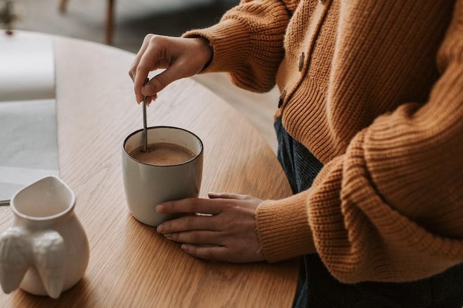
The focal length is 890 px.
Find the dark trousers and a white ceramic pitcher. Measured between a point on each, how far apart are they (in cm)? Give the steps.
Dark trousers: pixel (364, 292), depth ≈ 103.1 cm
White ceramic pitcher: pixel (42, 242), depth ≈ 83.2 cm
Gap across the image ≈ 35.3 cm
Depth gap = 103.1 - 83.2 = 19.9 cm
Distance = √(gap across the image² + depth gap²) = √(35.3² + 19.9²) = 40.5 cm
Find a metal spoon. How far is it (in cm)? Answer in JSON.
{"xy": [144, 122], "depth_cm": 97.2}
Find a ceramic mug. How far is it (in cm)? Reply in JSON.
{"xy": [160, 176], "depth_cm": 93.5}
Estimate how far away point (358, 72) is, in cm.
91.0
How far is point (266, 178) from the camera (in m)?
1.055
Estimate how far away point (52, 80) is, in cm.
124.1
